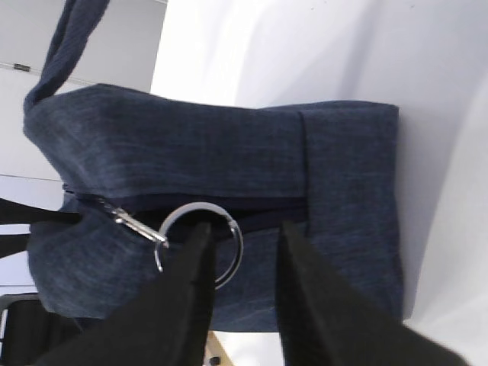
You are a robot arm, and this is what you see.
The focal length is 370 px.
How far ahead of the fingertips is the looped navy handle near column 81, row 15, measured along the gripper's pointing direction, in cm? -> It's 8.9 cm.
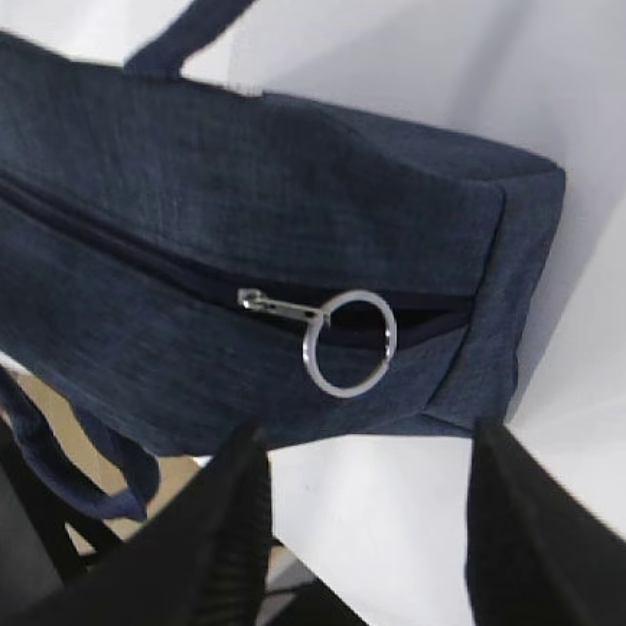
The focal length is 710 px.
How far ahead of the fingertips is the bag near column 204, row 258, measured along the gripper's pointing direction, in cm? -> It's 8.7 cm.
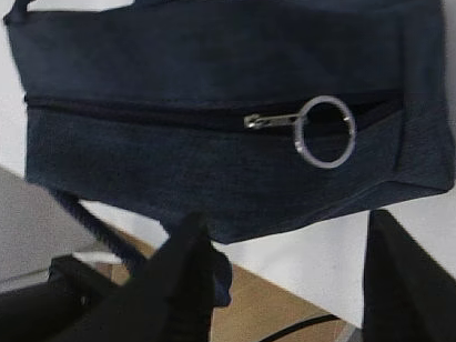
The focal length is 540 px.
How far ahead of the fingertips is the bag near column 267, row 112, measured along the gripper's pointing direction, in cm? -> It's 11.4 cm.
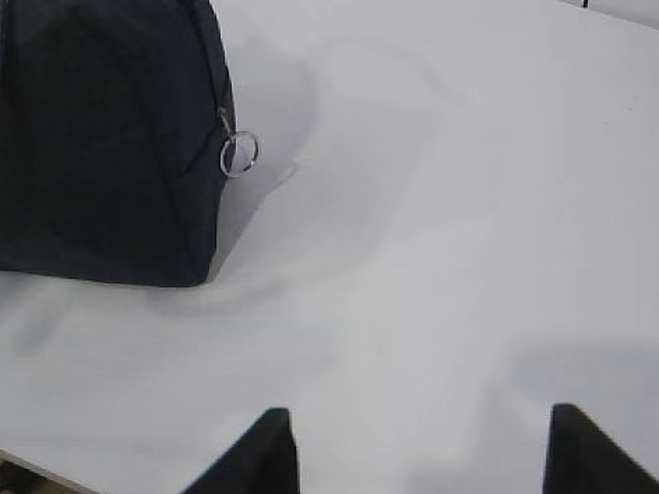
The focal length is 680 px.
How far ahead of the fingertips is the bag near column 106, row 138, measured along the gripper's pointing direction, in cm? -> It's 24.9 cm.
